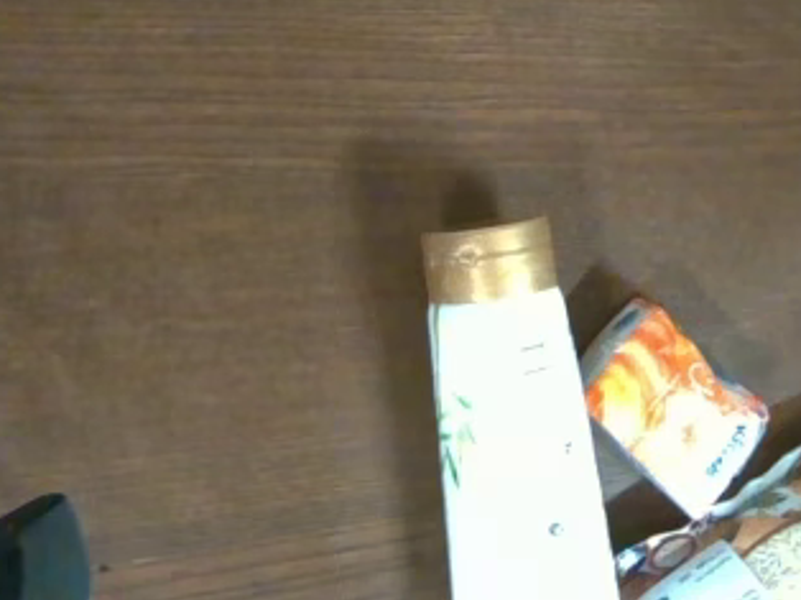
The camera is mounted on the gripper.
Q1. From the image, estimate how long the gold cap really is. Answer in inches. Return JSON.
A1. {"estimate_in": 1.7}

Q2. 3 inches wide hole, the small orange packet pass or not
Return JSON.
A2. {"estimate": true}

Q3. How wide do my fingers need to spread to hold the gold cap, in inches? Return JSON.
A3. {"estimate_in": 0.9}

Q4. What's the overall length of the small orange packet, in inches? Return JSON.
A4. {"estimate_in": 3.1}

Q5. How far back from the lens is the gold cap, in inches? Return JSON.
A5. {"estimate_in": 11.3}

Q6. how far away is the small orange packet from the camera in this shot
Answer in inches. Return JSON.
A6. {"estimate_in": 12.8}

